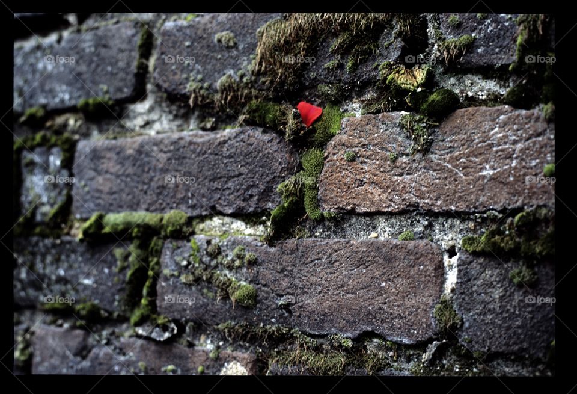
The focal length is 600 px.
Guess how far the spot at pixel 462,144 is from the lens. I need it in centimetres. 40.6
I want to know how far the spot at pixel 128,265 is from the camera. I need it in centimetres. 52.3
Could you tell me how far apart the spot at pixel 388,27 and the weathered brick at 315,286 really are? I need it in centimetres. 19.4
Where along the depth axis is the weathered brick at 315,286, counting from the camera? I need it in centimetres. 44.5
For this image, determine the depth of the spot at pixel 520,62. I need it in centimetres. 39.6
